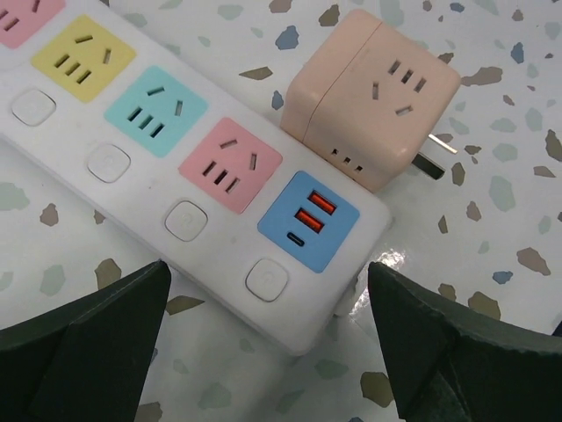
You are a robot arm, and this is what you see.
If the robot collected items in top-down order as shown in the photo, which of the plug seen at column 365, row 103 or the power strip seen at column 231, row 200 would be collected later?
the power strip
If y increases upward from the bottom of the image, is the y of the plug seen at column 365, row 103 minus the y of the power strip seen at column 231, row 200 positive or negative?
positive
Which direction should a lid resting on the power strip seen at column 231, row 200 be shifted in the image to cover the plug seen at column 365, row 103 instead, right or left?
right
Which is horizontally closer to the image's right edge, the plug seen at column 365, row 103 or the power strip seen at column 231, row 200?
the plug
